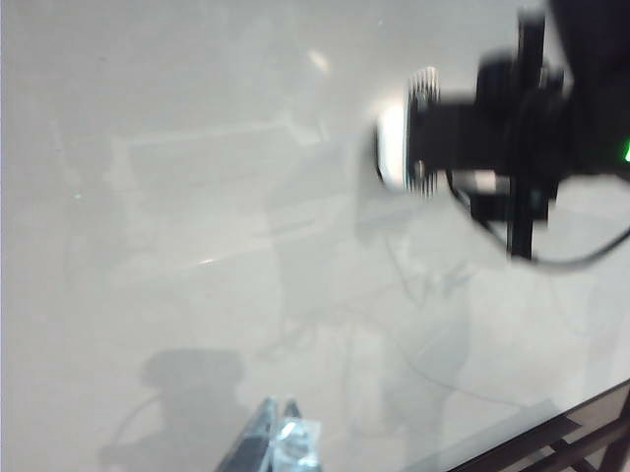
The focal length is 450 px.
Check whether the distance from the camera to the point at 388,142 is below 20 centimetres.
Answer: Nope.
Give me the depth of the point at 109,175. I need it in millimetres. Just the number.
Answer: 320
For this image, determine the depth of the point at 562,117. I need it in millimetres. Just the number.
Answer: 281
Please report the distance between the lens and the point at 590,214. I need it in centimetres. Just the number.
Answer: 57.3
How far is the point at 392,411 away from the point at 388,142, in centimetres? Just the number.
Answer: 33.9
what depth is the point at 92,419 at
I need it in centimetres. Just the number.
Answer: 38.3
